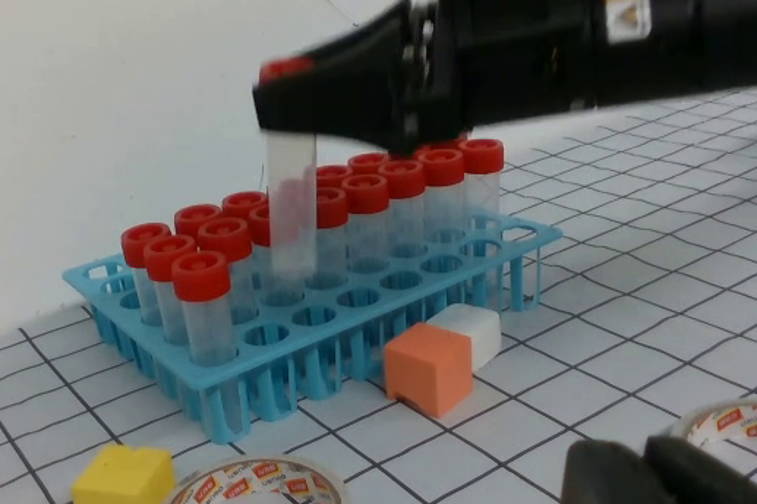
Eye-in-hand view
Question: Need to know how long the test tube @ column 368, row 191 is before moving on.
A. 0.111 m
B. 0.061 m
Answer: B

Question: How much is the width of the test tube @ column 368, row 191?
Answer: 0.024 m

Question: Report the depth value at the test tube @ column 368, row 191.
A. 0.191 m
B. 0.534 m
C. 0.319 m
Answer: B

